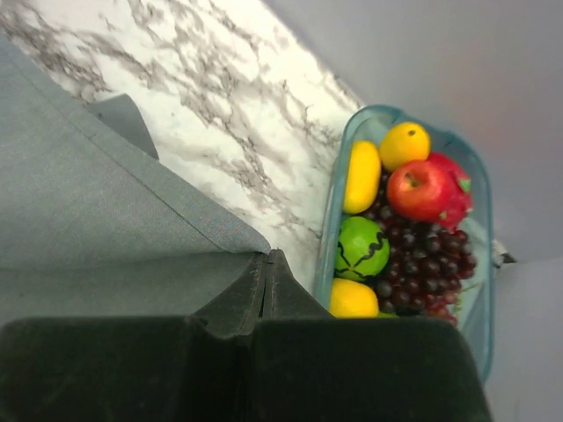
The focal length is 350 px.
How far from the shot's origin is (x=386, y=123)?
486mm

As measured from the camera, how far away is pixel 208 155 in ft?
1.480

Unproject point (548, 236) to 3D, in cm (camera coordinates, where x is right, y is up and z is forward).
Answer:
(42.1, -3.8, 54.3)

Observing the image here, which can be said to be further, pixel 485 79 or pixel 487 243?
pixel 487 243

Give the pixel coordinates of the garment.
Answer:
(88, 193)

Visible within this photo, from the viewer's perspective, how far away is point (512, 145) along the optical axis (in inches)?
18.75

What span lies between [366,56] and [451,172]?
0.214 meters

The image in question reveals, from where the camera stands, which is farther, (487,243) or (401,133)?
(487,243)

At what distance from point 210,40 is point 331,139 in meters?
0.228

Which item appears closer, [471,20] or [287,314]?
[287,314]

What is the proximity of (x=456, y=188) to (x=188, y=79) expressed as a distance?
391 mm

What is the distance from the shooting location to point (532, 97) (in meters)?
0.419

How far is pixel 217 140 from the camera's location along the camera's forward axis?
0.461m

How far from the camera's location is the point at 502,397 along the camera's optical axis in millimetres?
462

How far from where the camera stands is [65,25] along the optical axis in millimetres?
426

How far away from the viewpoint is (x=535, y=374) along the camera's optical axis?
1.481 feet

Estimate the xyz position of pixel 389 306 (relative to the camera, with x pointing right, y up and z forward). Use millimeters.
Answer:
(129, -114, 420)

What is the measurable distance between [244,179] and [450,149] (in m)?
0.309
